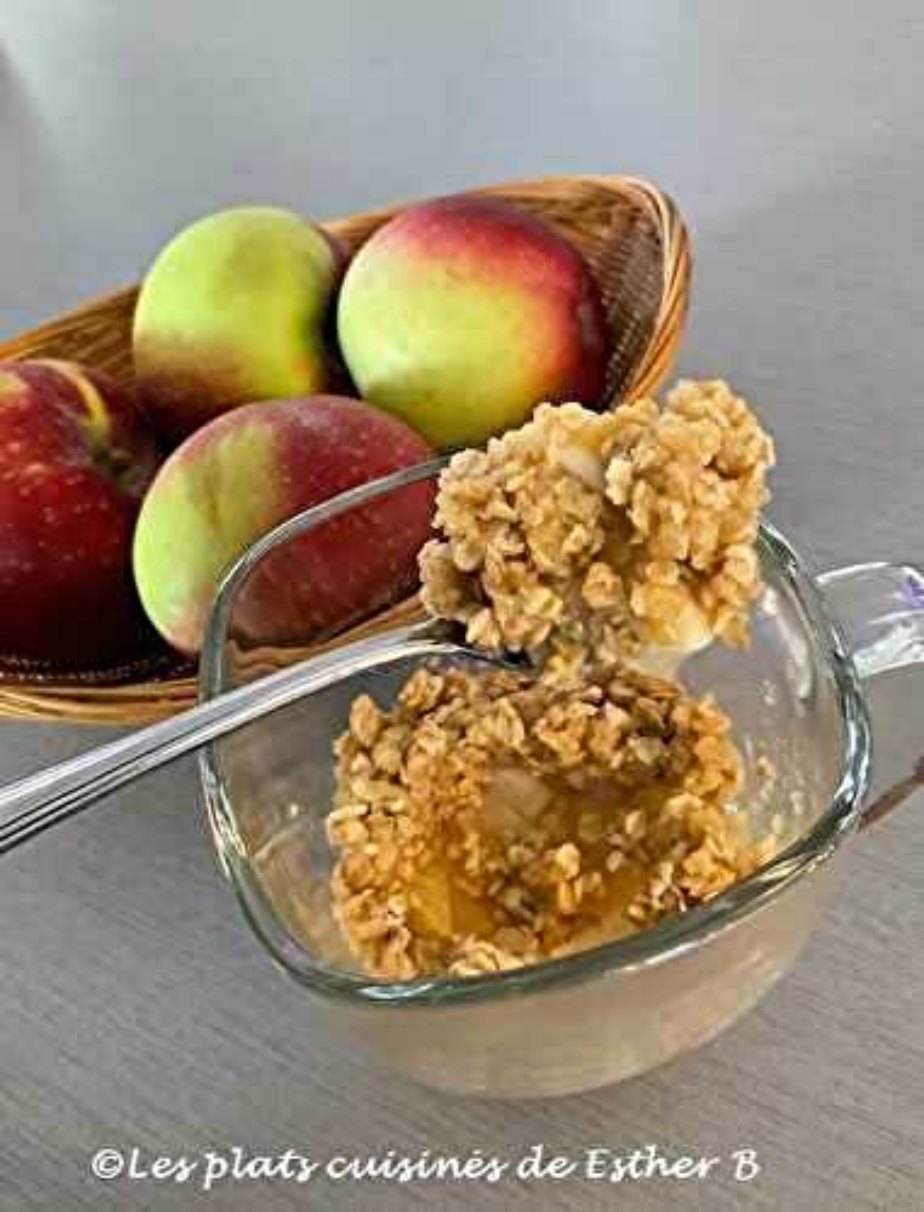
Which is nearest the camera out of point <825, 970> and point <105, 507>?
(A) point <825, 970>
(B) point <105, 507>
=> (A) point <825, 970>
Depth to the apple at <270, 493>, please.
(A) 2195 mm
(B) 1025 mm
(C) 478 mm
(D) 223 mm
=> (C) 478 mm
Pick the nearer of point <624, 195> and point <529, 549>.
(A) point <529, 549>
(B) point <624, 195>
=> (A) point <529, 549>
